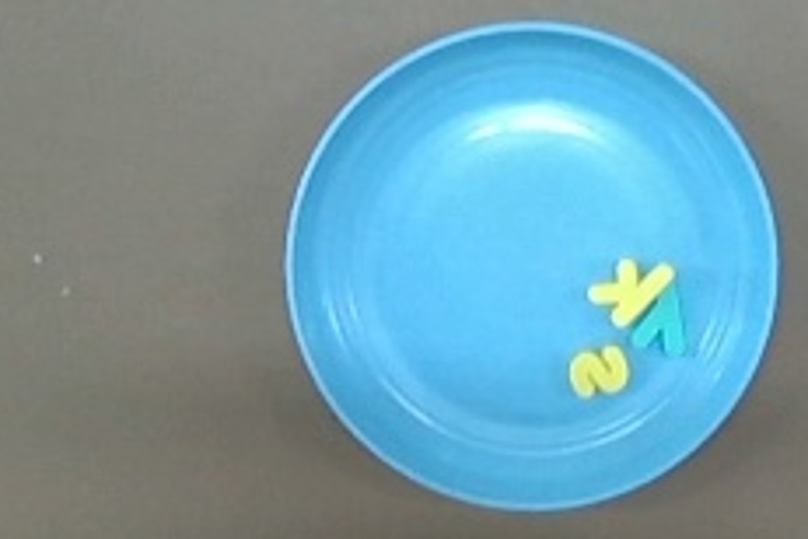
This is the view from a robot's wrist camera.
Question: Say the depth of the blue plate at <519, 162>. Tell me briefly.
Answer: I'd say 56 centimetres.

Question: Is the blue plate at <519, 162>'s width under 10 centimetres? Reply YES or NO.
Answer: NO

